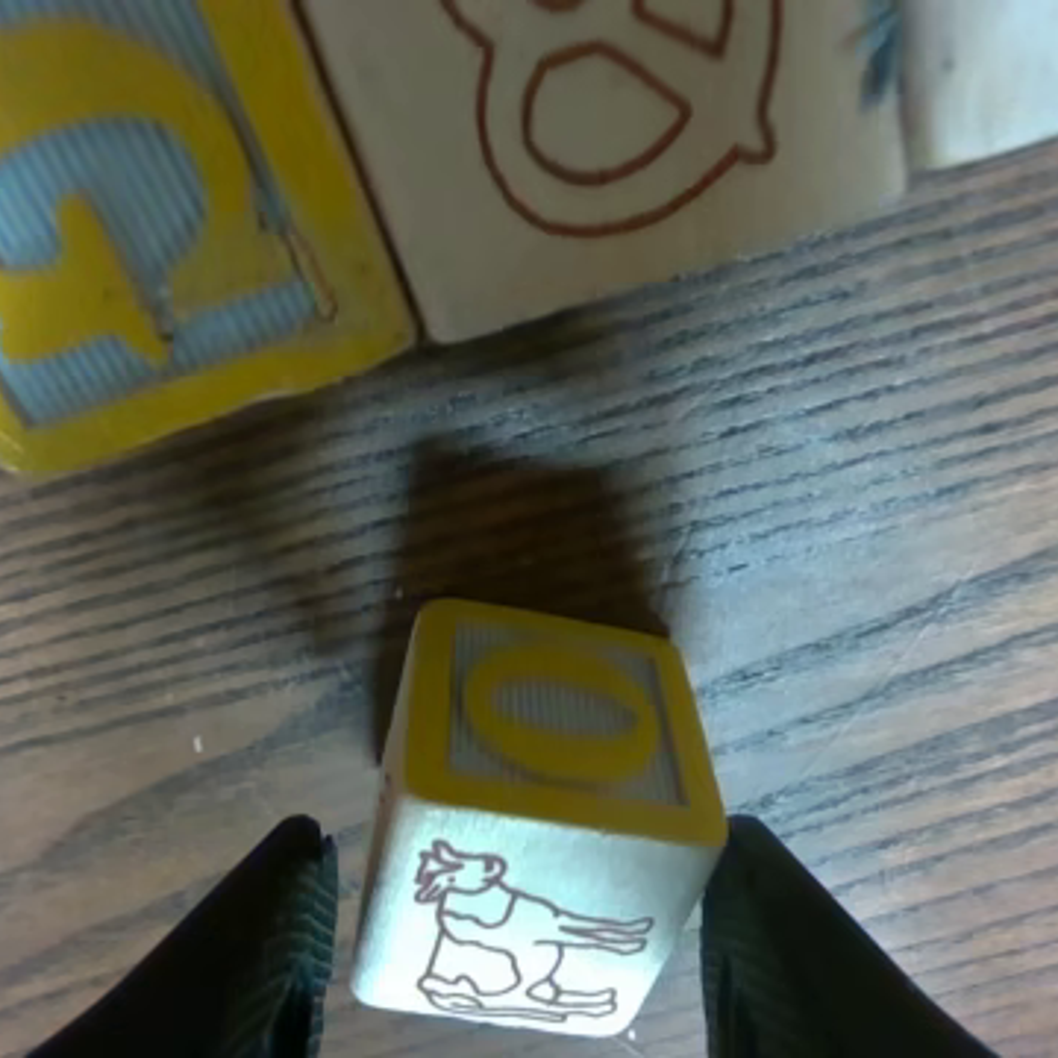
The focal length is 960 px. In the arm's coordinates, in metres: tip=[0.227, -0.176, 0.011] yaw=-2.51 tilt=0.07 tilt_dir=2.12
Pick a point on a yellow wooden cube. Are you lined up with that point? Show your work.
Yellow wooden cube: pixel (551, 812)
Where the gripper would land: (496, 869)
Gap right in the picture ≈ 0.004 m
Gap up in the picture ≈ 0.013 m
Picture right, in the arm's axes = (cos(yaw), sin(yaw)) = (cos(-2.51), sin(-2.51)) = (-0.807, -0.590)
Picture up, in the arm's axes = (-sin(yaw), cos(yaw)) = (0.590, -0.807)
Move = gap right × picture right + gap up × picture up = 0.004 × (-0.807, -0.590) + 0.013 × (0.590, -0.807) = (0.004, -0.013) m
Target = tip + move = (0.227, -0.176) + (0.004, -0.013) = (0.231, -0.189) m
Length of the move = √(0.004² + (-0.013)²) = 0.014 m
Lined up (within 0.02 m)? 0.014 < 0.02, so yes
